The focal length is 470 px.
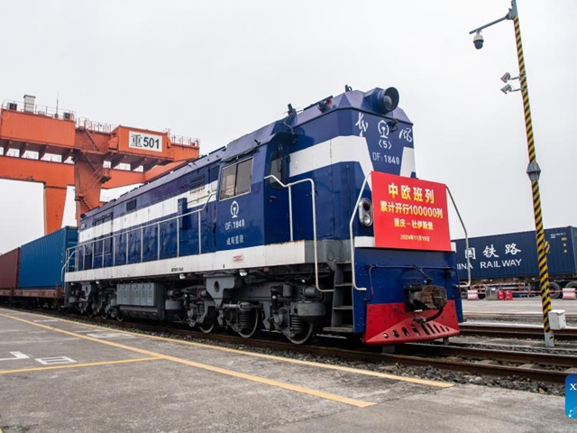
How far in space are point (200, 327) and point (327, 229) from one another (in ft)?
13.7

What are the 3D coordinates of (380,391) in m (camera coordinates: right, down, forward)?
(0.84, 1.61, 4.36)

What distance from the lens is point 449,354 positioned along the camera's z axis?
663 cm

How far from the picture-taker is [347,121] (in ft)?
22.8

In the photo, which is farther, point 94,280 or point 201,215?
point 94,280

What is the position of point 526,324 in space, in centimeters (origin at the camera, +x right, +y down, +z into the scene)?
(545, 248, 1105)

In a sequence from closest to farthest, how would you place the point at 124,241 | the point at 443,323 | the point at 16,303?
1. the point at 443,323
2. the point at 124,241
3. the point at 16,303

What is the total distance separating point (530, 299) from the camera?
23859mm

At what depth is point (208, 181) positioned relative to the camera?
9.26m

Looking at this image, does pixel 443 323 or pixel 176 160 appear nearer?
pixel 443 323

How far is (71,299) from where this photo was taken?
15.9 meters

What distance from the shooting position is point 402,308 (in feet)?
21.3

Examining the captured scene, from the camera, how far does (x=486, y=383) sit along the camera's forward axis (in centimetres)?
481

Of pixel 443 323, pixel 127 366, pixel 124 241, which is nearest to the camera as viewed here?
pixel 127 366

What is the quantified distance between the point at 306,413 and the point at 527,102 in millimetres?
7164

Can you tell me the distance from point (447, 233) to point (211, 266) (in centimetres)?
401

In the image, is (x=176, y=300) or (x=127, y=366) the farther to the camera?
(x=176, y=300)

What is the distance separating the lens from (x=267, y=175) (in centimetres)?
723

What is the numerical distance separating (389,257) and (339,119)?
7.07 feet

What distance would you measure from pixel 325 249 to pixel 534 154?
4.32 m

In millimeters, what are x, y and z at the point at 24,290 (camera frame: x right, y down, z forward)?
(-13036, 3633, 22329)

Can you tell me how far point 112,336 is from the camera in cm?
895

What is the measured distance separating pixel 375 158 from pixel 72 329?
26.0ft
